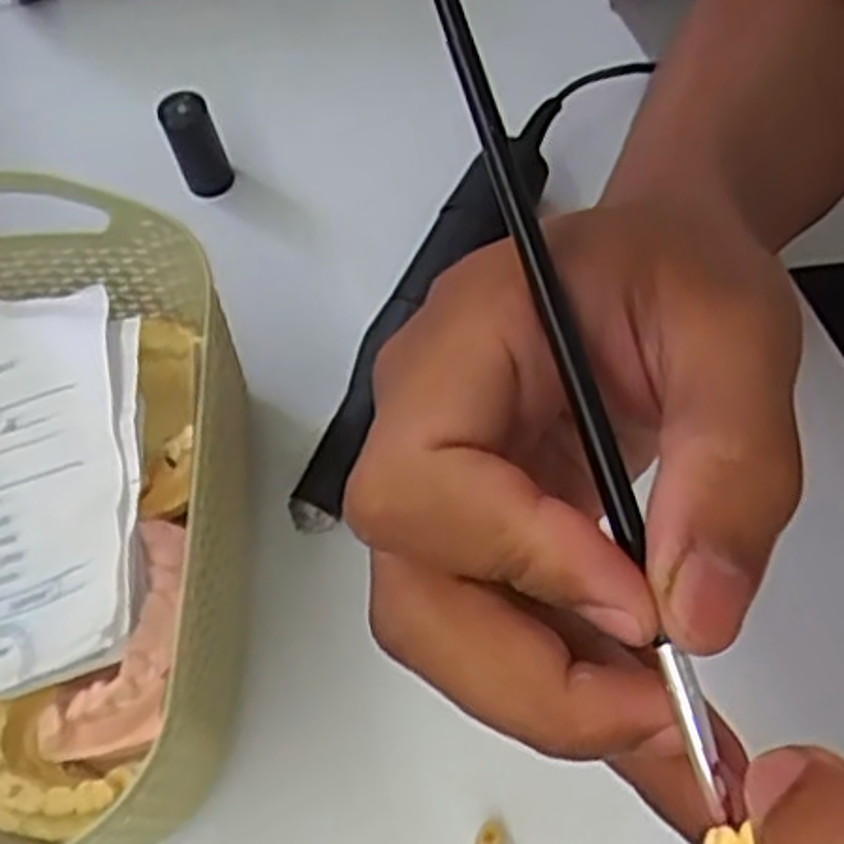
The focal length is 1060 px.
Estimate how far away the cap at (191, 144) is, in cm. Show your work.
Edges: (174, 92), (218, 196)
True size ≈ 4.1 cm
Apparent size = sqrt((218 - 174)^2 + (196 - 92)^2) = 113 px
Distance from the camera = focal length * true size / apparent size = 1060 * 4.1 / 113 = 38.5 cm
